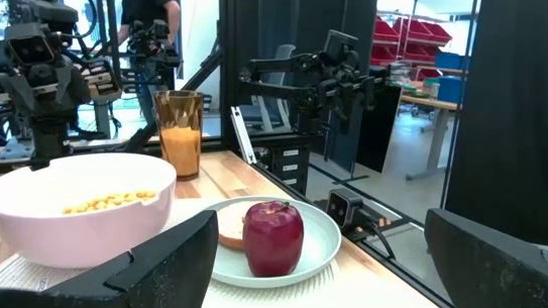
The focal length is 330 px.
Q: Find the small pale-blue plate and give the pixel.
A: [320, 244]
Q: Compute the norm of the vector from the spot at pixel [71, 90] to the spot at pixel [320, 161]. In m, please. Round it. Leave out the unit.
A: 3.17
